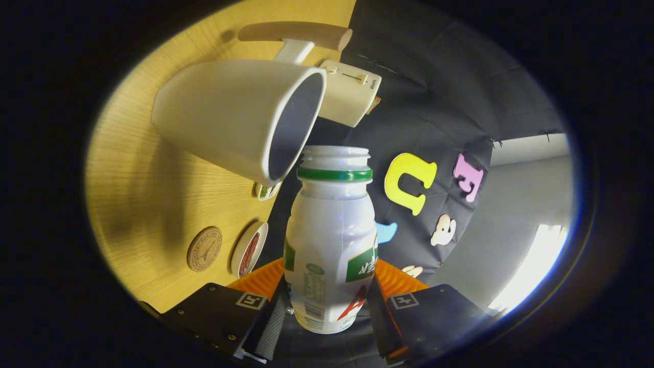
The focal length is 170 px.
Prompt: Along the viewing direction, how far away is pixel (423, 263)? No need to be exact.
Response: approx. 90 centimetres

Prompt: closer to camera: pixel (421, 103) or the white ceramic cup at (239, 115)?
Response: the white ceramic cup at (239, 115)

Prompt: what's the real distance the white ceramic cup at (239, 115) to pixel (235, 168)
No need to be exact.
Response: approx. 4 centimetres

Prompt: In this picture, how far from the camera is pixel (235, 168)? No need to be exact.
Response: approx. 8 centimetres

Prompt: What depth would a depth sensor at the camera report for pixel (241, 281)? No need to be exact.
Response: approx. 8 centimetres

Prompt: What's the distance from my viewpoint to pixel (444, 224)? No need to be exact.
Response: approx. 92 centimetres

Prompt: Which is further off, pixel (379, 286) or pixel (427, 115)?
Response: pixel (427, 115)

Prompt: What's the distance between pixel (241, 281) and pixel (379, 286)? No need to be exact.
Response: approx. 9 centimetres

